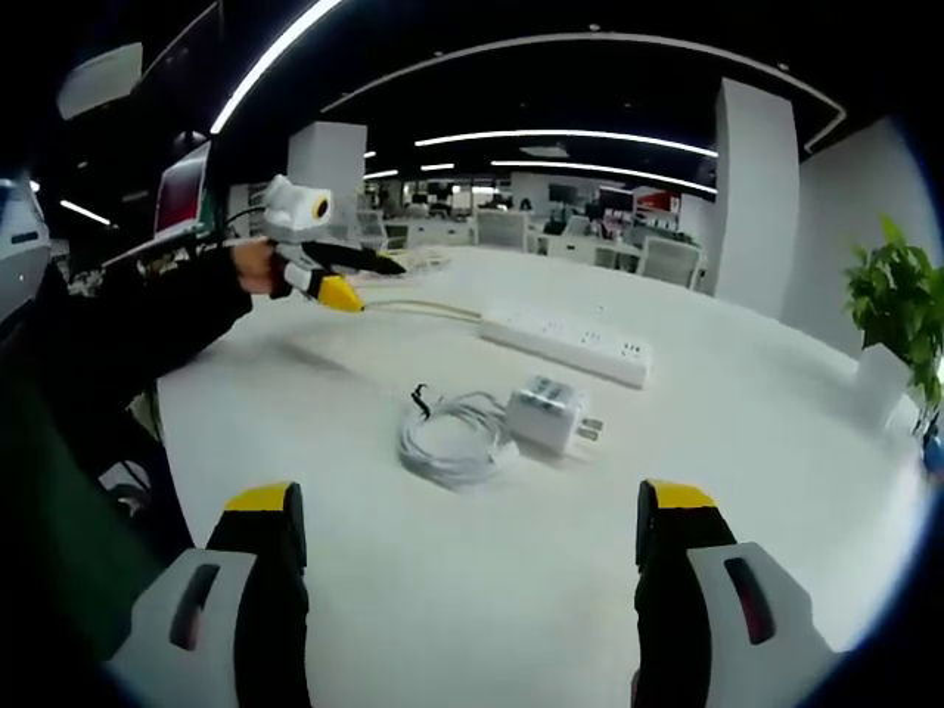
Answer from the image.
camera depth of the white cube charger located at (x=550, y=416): 19.6 cm.
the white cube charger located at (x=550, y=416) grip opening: 4.6 cm.
